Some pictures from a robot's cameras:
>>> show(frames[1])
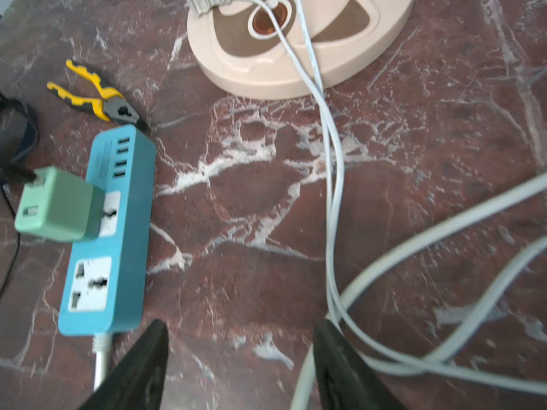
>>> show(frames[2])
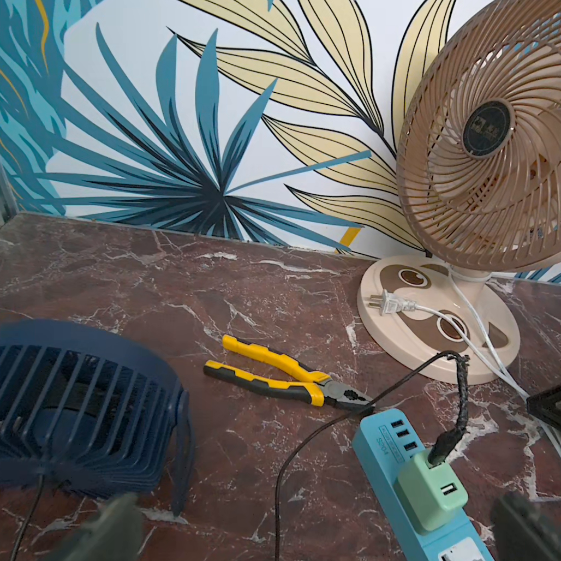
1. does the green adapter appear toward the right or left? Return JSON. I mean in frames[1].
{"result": "left"}
